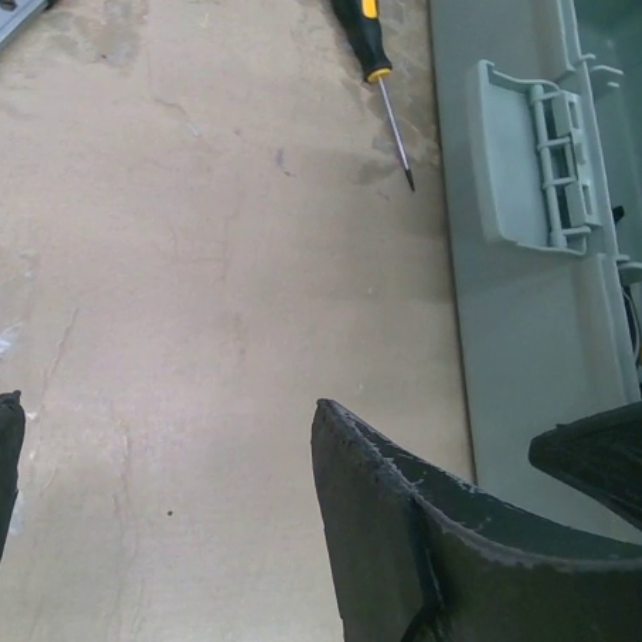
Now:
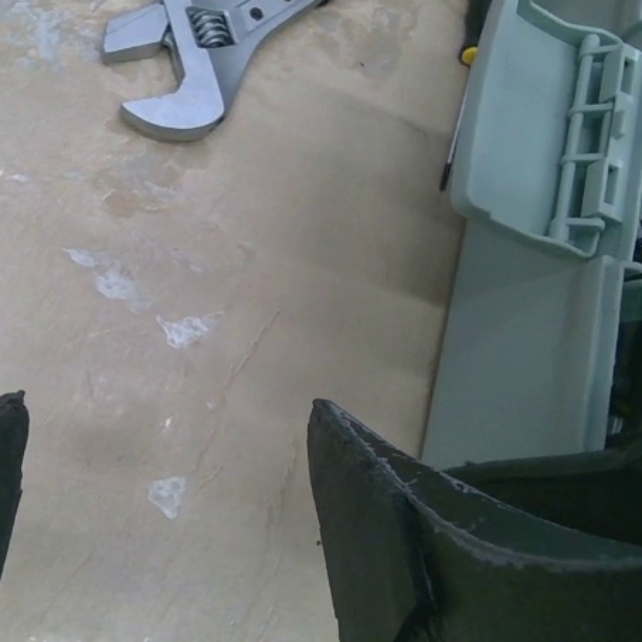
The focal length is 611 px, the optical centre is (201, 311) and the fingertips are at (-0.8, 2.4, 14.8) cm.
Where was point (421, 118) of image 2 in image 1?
[174, 94]
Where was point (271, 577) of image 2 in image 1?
[132, 559]
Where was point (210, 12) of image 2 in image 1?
out of view
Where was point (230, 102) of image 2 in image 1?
out of view
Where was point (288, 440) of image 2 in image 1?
[117, 426]
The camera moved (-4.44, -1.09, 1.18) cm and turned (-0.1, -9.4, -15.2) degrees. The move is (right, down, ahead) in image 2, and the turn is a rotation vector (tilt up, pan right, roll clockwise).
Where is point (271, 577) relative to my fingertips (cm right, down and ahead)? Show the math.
Match in image 1: (132, 559)
Lens distortion: small
With the camera's turn undone = (132, 559) rotated by (0.1, 9.4, 15.2) degrees = (170, 541)
Disparity in x = 170 - 271 = -101 px
Pixels from centre = 170 - 201 = -31 px
Depth = (focal length * move right - pixels from centre * move ahead) / disparity = (611 * (-4.44) - (-31) * 1.18) / (-101) = (-2712.84 - (-36.58)) / (-101) = -2676.26 / (-101) = 26.5 cm
Right of the camera = (x - centre x) * depth / focal length = (271 - 201) * 26.5 / 611 = 3.0 cm
Down from the camera = (y - centre y) * depth / focal length = (577 - 311) * 26.5 / 611 = 11.5 cm
Offset = (right, down, depth) - fingertips = (3.0, 11.5, 26.5) - (-0.8, 2.4, 14.8) = (3.8, 9.1, 11.7) cm
Between the fingers? no
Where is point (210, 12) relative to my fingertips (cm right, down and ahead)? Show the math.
Match in image 1: out of view, so can't triangulate
Depth by eye ≈ 28.0 cm
Right of the camera = (x - centre x) * depth / focal length = (210 - 201) * 28.0 / 611 = 0.4 cm
Down from the camera = (y - centre y) * depth / focal length = (12 - 311) * 28.0 / 611 = -13.7 cm
Offset = (right, down, depth) - fingertips = (0.4, -13.7, 28.0) - (-0.8, 2.4, 14.8) = (1.2, -16.1, 13.2) cm
Between the fingers? no
